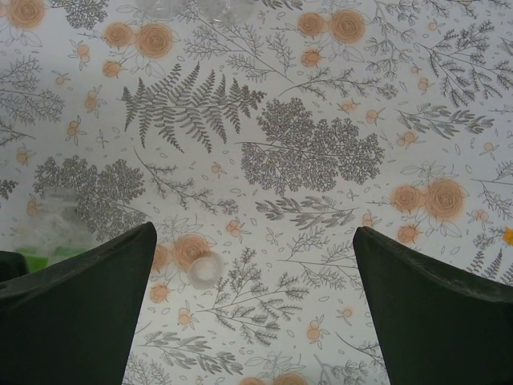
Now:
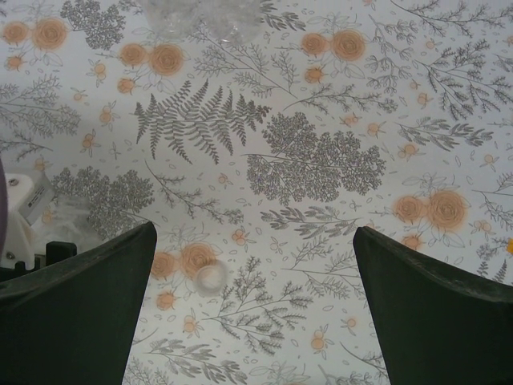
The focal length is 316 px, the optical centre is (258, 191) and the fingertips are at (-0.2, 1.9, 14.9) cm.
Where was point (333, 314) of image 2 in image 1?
[328, 304]
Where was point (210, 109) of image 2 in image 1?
[202, 94]
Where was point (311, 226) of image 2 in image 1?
[307, 216]
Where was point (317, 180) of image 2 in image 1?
[313, 169]
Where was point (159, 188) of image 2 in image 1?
[149, 178]
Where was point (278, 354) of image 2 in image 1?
[274, 344]
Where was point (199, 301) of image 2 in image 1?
[194, 294]
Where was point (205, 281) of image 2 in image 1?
[200, 273]
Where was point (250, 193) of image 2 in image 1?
[245, 183]
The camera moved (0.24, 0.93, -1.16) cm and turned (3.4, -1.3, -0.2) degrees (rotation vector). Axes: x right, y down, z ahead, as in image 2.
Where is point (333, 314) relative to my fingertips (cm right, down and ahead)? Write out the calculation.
In image 1: (328, 304)
Lens distortion: small
Corrected for the turn = (328, 304) rotated by (-3.4, 1.3, 0.2) degrees = (337, 327)
Parallax in y = 327 - 314 = 13 px
Pixels from centre = 327 - 191 = 136 px
Depth = (focal length · move down - pixels from centre · move ahead) / parallax = (316 · 0.93 - 136 · (-1.16)) / 13 = (293.88 - (-157.76)) / 13 = 451.64 / 13 = 34.7 cm
Right of the camera = (x - centre x) · depth / focal length = (333 - 258) · 34.7 / 316 = 8.2 cm
Down from the camera = (y - centre y) · depth / focal length = (314 - 191) · 34.7 / 316 = 13.5 cm
Offset = (right, down, depth) - fingertips = (8.2, 13.5, 34.7) - (-0.2, 1.9, 14.9) = (8.4, 11.6, 19.8) cm
Is that point where the fingertips would close? no
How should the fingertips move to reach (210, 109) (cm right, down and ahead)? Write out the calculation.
In image 1: (202, 94)
Lens distortion: small
Corrected for the turn = (202, 94) rotated by (-3.4, 1.3, 0.2) degrees = (211, 114)
Parallax in y = 114 - 109 = 5 px, too small to triangulate
Depth ≈ 36.6 cm
Right of the camera = (x - centre x) · depth / focal length = (210 - 258) · 36.6 / 316 = -5.6 cm
Down from the camera = (y - centre y) · depth / focal length = (109 - 191) · 36.6 / 316 = -9.5 cm
Offset = (right, down, depth) - fingertips = (-5.6, -9.5, 36.6) - (-0.2, 1.9, 14.9) = (-5.4, -11.4, 21.7) cm
Is that point where the fingertips would close? no
